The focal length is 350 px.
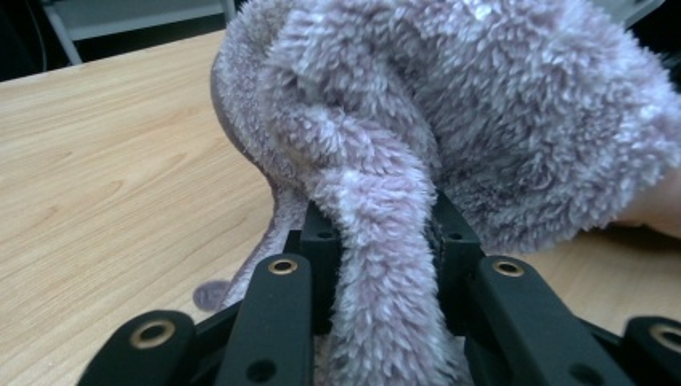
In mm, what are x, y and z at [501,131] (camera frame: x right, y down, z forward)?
(41, -16, 88)

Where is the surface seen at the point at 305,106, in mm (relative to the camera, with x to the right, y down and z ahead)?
(-9, -22, 88)

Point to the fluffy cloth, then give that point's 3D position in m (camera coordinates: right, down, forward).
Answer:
[448, 121], at (0.027, -0.018, 0.086)

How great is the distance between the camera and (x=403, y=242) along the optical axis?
7.6 centimetres

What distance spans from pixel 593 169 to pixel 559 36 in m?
0.030

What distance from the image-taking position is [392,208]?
8.0cm

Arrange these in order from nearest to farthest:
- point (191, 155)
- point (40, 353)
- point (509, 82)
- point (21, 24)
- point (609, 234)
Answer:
point (509, 82) → point (40, 353) → point (609, 234) → point (191, 155) → point (21, 24)

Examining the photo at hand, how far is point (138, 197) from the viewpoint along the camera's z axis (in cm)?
24.8

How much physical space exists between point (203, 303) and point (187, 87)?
10.27 inches

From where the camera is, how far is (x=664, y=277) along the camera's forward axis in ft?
0.704

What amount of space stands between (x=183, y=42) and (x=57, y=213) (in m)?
0.306

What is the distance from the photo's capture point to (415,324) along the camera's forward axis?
0.068m

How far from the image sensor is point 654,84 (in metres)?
0.074

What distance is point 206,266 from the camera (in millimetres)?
208

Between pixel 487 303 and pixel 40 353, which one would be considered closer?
pixel 487 303

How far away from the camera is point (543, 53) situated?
0.074 meters

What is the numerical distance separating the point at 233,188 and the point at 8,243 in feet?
0.452

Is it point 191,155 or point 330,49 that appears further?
point 191,155
